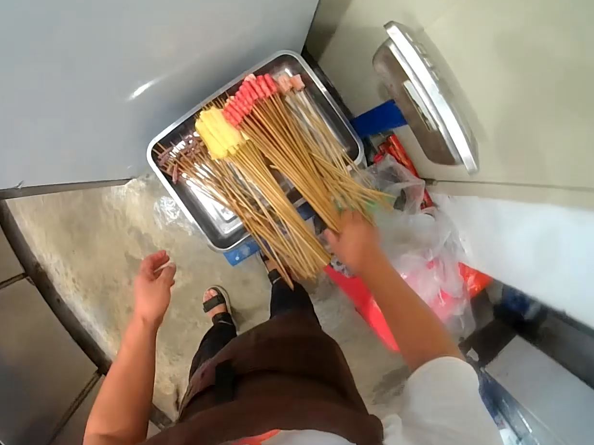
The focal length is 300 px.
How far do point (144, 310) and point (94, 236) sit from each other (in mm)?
991

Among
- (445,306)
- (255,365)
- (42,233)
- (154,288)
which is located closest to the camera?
(154,288)

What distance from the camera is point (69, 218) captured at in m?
1.05

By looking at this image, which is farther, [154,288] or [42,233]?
[42,233]

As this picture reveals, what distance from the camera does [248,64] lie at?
596mm

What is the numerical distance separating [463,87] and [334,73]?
573mm

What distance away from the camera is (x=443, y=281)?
789 millimetres

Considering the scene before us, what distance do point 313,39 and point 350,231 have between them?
2.504ft

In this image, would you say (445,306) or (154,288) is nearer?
(154,288)

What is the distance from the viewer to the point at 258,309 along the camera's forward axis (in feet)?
4.23

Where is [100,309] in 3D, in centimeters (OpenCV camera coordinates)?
(-88.3, 41.9, 111.3)

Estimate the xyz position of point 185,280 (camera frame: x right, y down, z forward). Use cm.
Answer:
(-48.0, 26.0, 122.6)

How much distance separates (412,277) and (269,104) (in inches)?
24.03

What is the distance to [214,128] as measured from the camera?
0.53m

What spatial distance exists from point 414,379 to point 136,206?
1.16 metres

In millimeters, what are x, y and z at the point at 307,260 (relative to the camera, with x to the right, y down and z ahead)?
(22, 76, 598)

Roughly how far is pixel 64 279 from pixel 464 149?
5.031 ft

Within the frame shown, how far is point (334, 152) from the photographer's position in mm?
607

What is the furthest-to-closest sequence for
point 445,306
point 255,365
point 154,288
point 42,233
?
point 42,233
point 445,306
point 255,365
point 154,288

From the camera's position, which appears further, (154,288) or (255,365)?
(255,365)

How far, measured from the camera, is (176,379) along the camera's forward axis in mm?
1230

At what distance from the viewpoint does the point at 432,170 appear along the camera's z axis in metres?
0.80

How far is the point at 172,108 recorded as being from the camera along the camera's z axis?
664mm
